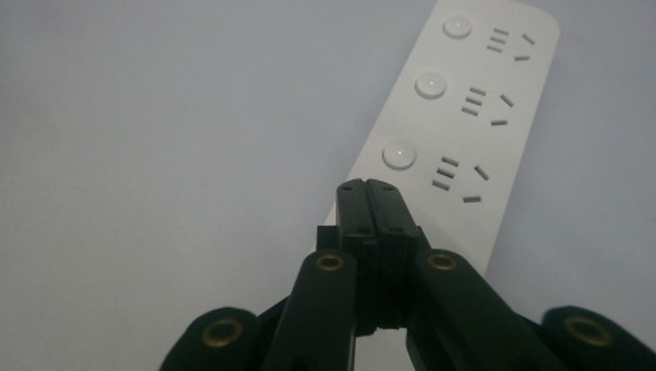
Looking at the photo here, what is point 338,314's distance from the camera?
5.6 centimetres

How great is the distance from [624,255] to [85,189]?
285mm

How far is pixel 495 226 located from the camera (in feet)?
0.46

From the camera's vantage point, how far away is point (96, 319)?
0.16 meters

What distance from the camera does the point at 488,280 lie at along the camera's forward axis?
0.16 m

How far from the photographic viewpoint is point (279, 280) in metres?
0.17

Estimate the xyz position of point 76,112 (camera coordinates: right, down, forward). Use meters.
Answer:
(-0.159, -0.046, 0.211)

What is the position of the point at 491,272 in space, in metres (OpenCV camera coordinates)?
(0.080, 0.043, 0.163)

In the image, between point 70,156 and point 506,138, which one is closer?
point 506,138

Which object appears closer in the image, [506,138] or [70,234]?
[506,138]

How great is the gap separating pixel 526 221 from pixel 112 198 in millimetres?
223

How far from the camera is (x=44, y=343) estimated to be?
0.520 ft

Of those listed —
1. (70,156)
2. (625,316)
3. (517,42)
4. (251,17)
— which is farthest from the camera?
(251,17)

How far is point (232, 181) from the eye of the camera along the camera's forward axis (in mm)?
188

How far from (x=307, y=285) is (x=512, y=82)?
157 mm

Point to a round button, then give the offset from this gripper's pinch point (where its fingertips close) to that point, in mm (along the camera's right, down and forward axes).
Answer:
(399, 155), offset (24, -20, 41)

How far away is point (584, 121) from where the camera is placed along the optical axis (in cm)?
19.3

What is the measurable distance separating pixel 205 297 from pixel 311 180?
0.08 m
